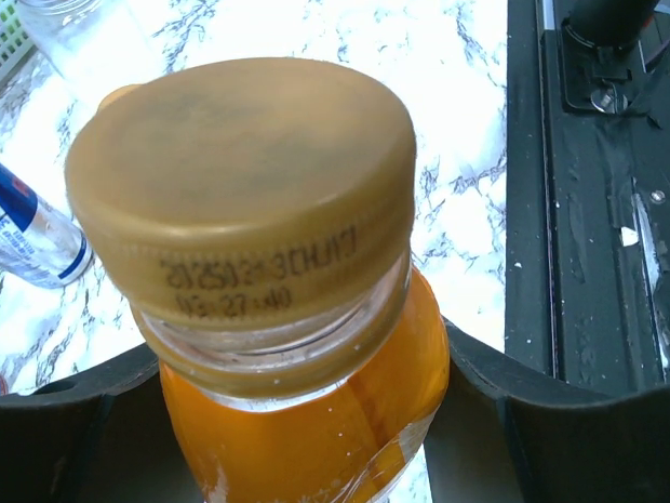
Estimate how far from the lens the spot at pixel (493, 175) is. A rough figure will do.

0.34 m

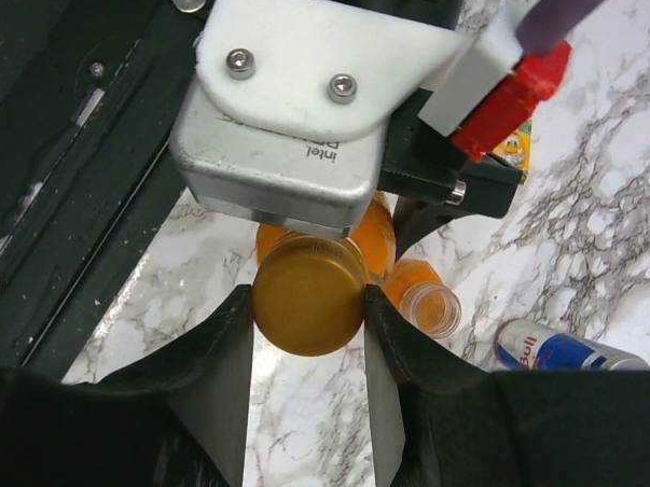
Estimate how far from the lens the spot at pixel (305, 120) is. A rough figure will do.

0.08 m

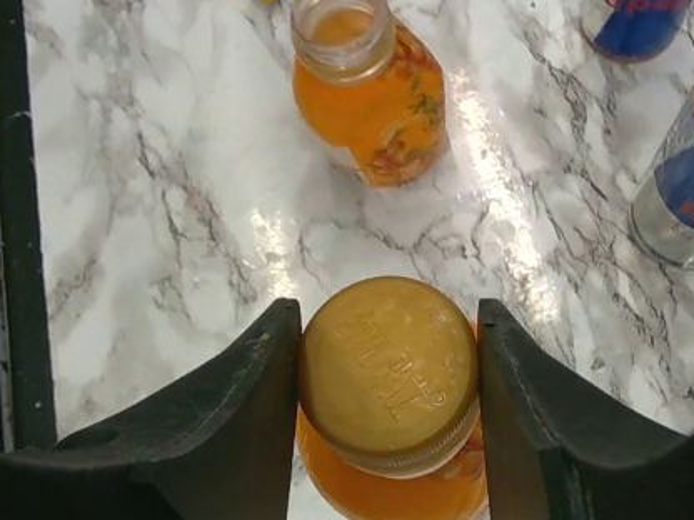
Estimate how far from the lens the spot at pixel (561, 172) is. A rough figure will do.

0.32 m

